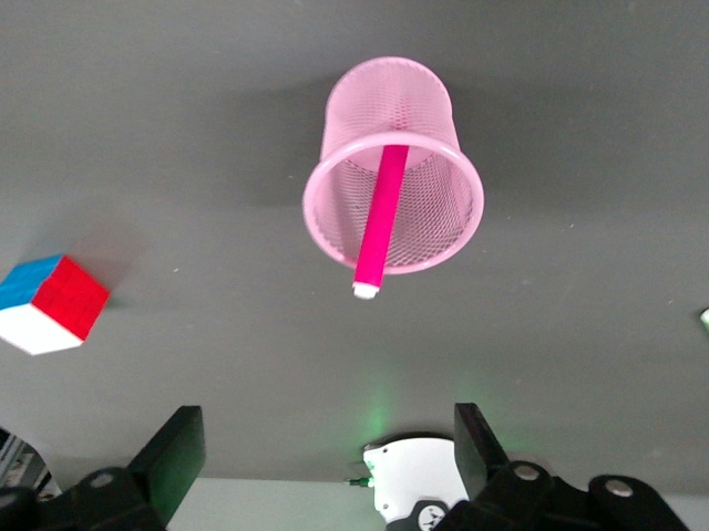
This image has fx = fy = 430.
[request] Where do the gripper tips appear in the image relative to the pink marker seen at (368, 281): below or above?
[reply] below
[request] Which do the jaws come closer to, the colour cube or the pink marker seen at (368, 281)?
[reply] pink marker
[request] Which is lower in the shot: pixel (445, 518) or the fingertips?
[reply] pixel (445, 518)
